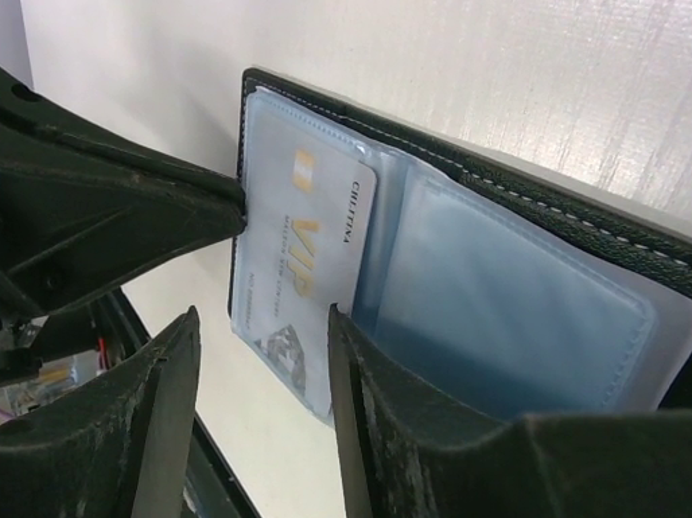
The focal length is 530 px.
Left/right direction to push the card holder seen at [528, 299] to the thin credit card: left.
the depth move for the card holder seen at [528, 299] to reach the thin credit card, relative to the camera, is farther
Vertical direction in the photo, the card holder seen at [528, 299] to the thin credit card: up.
